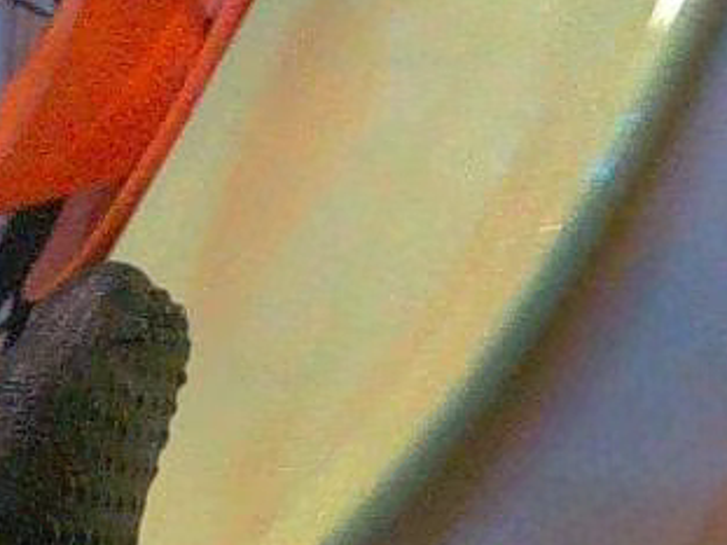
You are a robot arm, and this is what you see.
Query: The plate at 440,160 nearer to the lens than the surface at 709,132? Answer yes or no.
Result: no
Query: I'm trying to tell which is farther from the camera, the surface at 122,225 or the surface at 232,87. Tell me briefly.
Result: The surface at 122,225, it's more distant.
Query: Need depth of the surface at 314,319 from the camera. Tell me briefly.
Result: The surface at 314,319 sits about 167 millimetres away.
Query: For this image, determine the depth of the surface at 412,471. Tell me briefly.
Result: About 96 millimetres from the camera.
Query: What's the range from the camera to the surface at 517,497? Tell me briefly.
Result: That's 111 millimetres.
